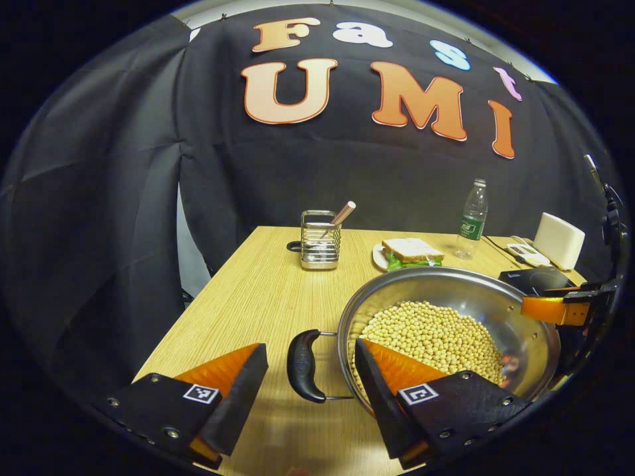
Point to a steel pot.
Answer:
[479,298]

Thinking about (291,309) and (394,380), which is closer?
(394,380)

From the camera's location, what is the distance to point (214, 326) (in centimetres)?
22.8

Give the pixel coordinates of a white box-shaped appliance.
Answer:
[559, 239]

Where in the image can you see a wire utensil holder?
(320, 240)

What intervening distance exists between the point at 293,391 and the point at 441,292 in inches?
9.65

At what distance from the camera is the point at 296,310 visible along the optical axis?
280 mm

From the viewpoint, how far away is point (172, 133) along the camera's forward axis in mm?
530

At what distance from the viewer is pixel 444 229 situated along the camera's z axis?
68.9cm

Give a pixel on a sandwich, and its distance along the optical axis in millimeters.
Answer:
(410, 254), 384 millimeters

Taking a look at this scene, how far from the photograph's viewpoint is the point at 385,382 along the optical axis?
0.08 meters

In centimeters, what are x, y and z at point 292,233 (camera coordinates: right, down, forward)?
(-7.0, -1.5, 57.4)

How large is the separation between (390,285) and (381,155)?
52.1 cm

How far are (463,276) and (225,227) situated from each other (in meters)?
0.79

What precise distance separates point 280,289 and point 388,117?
0.64 metres

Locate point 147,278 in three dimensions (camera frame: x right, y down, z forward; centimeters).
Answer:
(-54.8, 14.8, 50.9)

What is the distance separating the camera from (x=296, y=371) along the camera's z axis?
0.11 metres

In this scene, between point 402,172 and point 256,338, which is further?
point 402,172

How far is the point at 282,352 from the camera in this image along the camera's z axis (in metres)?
0.20

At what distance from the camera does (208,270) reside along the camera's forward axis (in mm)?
823

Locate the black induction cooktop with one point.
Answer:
(536, 277)

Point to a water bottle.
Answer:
(471, 220)

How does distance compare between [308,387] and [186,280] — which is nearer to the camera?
[308,387]
